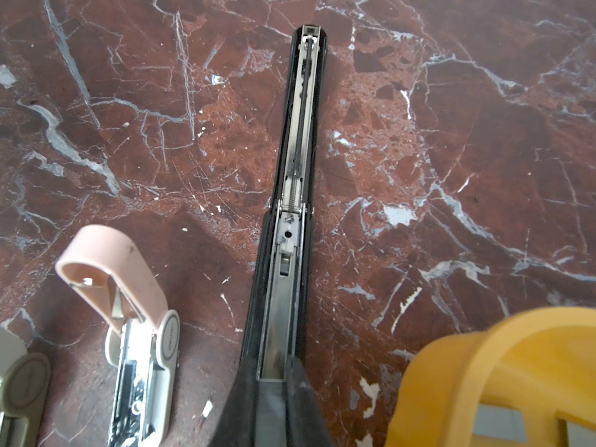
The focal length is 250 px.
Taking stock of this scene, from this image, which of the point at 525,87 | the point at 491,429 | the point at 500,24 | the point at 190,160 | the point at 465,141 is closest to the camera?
the point at 491,429

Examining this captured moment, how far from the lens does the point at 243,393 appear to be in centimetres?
7.2

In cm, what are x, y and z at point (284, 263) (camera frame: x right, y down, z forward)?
(-0.8, 1.9, 13.0)

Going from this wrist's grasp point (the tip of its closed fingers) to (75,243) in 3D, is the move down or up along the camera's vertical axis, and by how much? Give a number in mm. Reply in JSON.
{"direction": "up", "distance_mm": 44}

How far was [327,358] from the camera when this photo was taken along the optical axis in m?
0.143

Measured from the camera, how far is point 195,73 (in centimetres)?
20.4

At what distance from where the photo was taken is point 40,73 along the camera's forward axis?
0.190 metres

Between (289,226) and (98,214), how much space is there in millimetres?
132

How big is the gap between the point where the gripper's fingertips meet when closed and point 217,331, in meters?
0.059

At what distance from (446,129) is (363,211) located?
95mm

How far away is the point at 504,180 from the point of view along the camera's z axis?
19.5cm

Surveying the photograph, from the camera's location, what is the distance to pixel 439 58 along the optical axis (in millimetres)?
231

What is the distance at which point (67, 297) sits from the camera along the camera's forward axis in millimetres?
137

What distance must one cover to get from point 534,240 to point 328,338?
0.479ft

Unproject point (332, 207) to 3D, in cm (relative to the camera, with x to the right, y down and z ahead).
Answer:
(2.2, -1.0, 17.4)

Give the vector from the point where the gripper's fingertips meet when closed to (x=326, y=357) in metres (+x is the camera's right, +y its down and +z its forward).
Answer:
(0.028, 0.019, 0.050)

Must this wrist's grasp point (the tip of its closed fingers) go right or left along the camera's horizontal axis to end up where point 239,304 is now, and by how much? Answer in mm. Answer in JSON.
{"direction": "left", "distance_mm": 23}

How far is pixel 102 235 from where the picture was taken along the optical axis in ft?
0.276

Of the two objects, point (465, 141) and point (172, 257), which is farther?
point (465, 141)

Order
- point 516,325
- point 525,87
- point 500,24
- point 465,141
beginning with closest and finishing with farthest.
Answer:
point 516,325 → point 465,141 → point 525,87 → point 500,24

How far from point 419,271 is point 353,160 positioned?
0.269 feet

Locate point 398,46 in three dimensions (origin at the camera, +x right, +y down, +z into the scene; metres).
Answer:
(0.085, -0.144, 0.233)

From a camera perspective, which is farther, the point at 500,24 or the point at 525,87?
the point at 500,24

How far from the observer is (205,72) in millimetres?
205

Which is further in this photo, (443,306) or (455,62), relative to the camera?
(455,62)

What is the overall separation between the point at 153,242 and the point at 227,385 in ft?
0.303

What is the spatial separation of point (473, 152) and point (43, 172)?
12.32 inches
